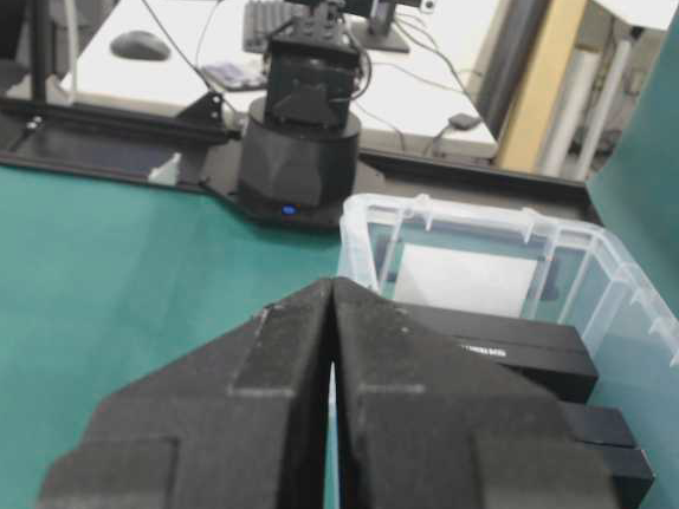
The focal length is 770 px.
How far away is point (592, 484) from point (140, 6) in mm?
1561

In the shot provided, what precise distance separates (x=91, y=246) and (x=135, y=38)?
2.225ft

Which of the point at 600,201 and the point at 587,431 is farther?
the point at 600,201

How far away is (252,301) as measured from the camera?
65.8 centimetres

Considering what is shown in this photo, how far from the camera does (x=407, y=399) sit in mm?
85

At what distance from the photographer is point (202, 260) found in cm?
70.2

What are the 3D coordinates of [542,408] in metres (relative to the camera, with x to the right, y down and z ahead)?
(0.023, 0.018, 0.088)

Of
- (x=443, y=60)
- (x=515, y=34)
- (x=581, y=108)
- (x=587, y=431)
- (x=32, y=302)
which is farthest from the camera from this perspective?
(x=581, y=108)

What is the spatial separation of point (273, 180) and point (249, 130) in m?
0.058

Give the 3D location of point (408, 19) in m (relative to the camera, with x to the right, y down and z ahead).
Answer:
(0.158, -0.539, 1.773)

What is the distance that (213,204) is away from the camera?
0.795m

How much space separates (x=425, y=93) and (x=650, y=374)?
96.4 centimetres

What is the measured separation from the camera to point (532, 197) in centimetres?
96.4

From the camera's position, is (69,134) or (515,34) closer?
(69,134)

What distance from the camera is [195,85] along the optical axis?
1188mm

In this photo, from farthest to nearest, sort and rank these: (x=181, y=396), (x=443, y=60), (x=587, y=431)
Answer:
(x=443, y=60) > (x=587, y=431) > (x=181, y=396)

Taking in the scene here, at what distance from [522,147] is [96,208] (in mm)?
1910

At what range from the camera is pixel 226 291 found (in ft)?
2.183

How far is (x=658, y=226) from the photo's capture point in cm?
79.3

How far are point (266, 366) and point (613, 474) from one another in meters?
0.346

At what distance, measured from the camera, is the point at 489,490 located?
0.254 feet

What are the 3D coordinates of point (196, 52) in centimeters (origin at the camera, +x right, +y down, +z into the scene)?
(-23.3, -33.1, 126.2)
